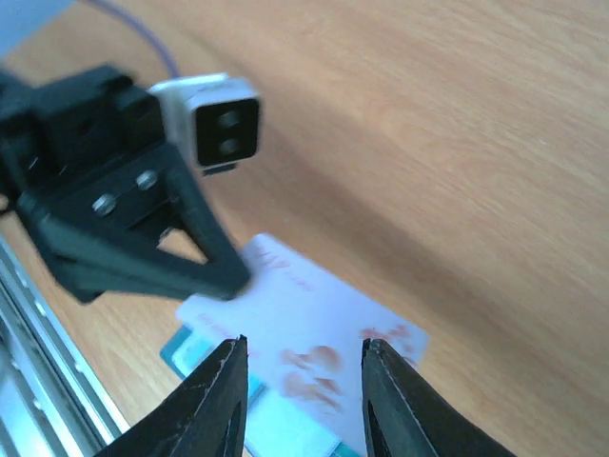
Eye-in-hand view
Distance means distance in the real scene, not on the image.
1. I'm wondering how far the point at [431, 397] is from the point at [251, 292].
95 mm
2. If I'm looking through this camera, how far away is the point at [236, 393]?
89 mm
3. closer one? the point at [572, 135] / the point at [305, 13]
the point at [572, 135]
4. Let me know the depth of the point at [294, 48].
403 mm
5. dist the point at [294, 48] to the point at [236, 393]?
391 mm
6. Give the depth of the point at [431, 397] relative to the camera.
63 mm
7. Which has the larger depth value, the point at [251, 292] or the point at [465, 94]?
the point at [465, 94]
8. how far between the point at [572, 135] and the point at [465, 94]
95 mm
